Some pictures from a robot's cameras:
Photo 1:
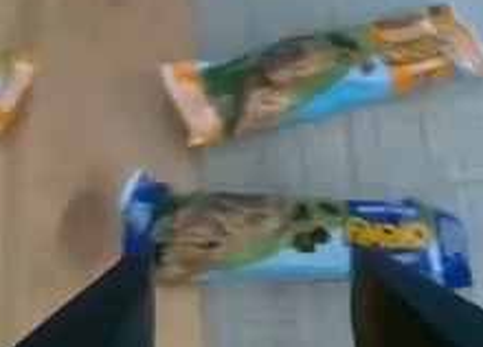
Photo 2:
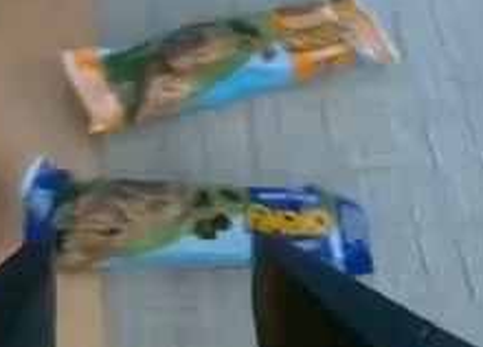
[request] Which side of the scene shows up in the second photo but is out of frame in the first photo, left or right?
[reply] Right
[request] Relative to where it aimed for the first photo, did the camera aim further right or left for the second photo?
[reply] Right
